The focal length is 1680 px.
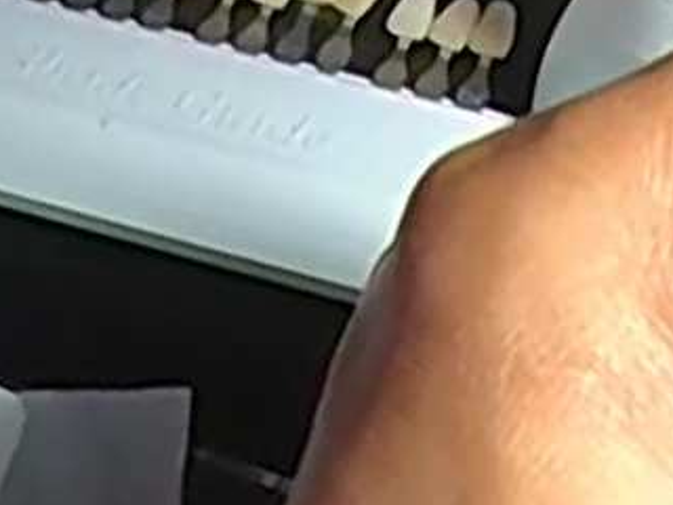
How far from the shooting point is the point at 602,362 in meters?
0.13

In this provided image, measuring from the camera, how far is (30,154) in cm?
29.9

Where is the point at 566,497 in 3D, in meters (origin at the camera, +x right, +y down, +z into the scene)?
(0.017, 0.019, 0.127)

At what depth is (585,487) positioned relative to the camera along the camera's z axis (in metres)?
0.13

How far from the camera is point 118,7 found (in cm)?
33.0

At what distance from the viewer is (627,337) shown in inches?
5.14

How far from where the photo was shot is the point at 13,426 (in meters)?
0.26

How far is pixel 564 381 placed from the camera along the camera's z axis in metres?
0.13

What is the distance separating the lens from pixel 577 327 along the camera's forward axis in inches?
5.14

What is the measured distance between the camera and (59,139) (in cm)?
30.3
